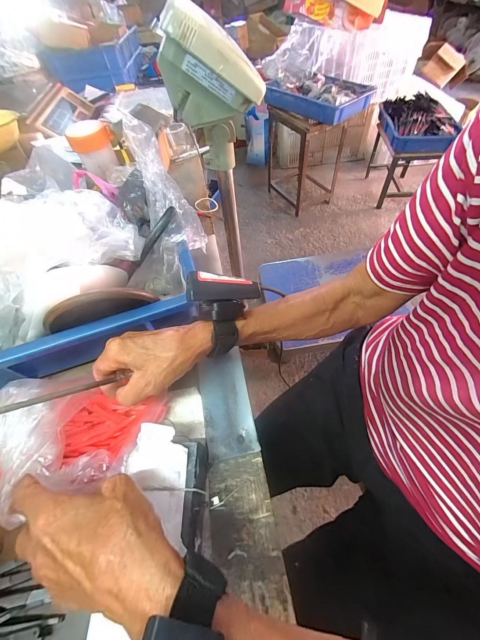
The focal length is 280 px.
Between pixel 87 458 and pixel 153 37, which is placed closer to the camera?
pixel 87 458

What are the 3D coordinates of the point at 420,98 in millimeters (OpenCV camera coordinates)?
(827, -1024, 1143)

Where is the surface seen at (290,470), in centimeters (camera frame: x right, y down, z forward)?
(7.7, 22.2, 44.6)

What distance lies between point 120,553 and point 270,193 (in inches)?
66.94

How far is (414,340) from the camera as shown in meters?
0.271

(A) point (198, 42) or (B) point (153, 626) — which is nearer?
(B) point (153, 626)

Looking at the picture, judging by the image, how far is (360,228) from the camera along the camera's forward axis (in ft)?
4.385

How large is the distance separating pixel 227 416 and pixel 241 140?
2150mm

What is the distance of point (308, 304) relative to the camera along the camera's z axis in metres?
0.303

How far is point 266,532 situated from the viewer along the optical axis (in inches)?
10.27

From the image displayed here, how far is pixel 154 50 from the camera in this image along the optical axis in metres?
1.150

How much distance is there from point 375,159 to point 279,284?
1064 mm

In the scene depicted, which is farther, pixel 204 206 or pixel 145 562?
pixel 204 206

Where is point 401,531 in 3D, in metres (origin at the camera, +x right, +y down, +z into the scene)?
(0.175, 0.224, 0.325)

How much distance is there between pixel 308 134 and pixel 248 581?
130.4 centimetres

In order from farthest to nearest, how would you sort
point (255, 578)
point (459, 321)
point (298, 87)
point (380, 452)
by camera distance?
point (298, 87)
point (380, 452)
point (255, 578)
point (459, 321)

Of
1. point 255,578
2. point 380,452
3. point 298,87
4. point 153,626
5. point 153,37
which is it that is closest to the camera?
point 153,626

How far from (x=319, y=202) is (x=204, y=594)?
1.610 metres

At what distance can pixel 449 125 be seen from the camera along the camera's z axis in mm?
1047

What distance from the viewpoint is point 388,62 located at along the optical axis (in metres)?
1.199

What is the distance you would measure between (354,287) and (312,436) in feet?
0.777

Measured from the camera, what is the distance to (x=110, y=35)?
86.0cm

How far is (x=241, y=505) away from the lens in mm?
273
